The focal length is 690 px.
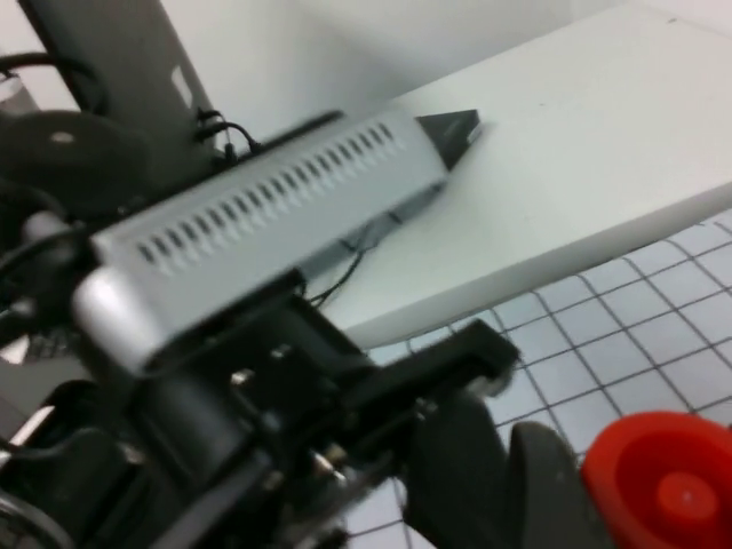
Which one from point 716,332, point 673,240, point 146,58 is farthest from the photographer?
point 146,58

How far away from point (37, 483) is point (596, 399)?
346 millimetres

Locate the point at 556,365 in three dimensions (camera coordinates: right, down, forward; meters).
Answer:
(0.144, 0.059, 0.503)

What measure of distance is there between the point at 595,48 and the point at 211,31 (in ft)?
2.210

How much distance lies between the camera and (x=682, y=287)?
52.2 cm

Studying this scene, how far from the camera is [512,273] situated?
25.65 inches

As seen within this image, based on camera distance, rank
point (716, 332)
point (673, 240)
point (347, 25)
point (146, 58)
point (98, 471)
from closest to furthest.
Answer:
point (98, 471)
point (716, 332)
point (673, 240)
point (146, 58)
point (347, 25)

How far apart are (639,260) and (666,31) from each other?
0.554 meters

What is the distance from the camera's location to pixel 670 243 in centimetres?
56.8

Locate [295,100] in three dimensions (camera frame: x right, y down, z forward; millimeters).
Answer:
(-121, -362, 1358)

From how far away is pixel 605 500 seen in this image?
0.104 meters

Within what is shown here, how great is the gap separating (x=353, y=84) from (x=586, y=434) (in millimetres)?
1042

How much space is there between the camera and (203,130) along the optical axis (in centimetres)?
89.0

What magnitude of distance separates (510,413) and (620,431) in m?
0.379

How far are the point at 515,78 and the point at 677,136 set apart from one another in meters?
0.348

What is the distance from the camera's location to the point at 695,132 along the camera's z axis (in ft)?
2.374

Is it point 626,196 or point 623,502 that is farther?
point 626,196

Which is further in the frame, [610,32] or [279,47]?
[279,47]

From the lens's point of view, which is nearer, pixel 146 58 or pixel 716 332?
pixel 716 332

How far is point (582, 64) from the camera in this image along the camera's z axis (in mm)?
977

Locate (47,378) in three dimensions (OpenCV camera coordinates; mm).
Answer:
(-183, 56, 412)

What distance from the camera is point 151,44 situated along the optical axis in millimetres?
823

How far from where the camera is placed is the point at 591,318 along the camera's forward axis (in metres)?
0.530
